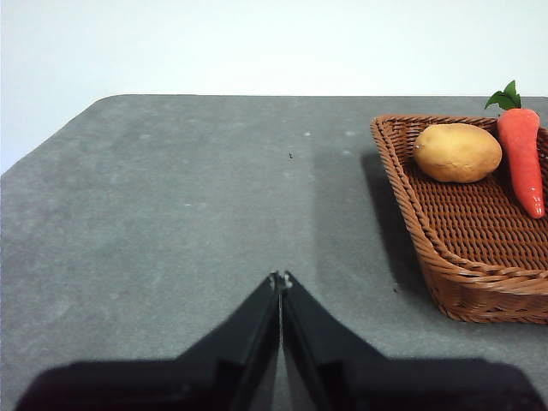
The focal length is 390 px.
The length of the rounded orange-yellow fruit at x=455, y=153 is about 87 millimetres.
